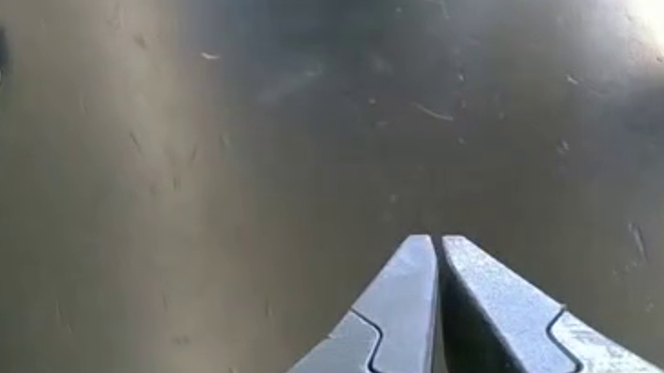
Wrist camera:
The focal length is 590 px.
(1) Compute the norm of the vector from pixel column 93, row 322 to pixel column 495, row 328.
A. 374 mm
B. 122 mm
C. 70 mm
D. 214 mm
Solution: D.
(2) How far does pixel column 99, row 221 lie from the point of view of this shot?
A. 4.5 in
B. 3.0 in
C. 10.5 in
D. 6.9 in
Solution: C.
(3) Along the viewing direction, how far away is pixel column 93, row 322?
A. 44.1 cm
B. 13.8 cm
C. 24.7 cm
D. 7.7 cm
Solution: C.
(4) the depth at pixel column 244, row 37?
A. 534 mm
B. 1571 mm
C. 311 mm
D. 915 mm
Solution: C.
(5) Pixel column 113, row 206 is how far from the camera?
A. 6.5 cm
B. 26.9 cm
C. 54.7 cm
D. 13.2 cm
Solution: B.
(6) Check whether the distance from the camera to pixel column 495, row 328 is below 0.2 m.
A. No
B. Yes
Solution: B.
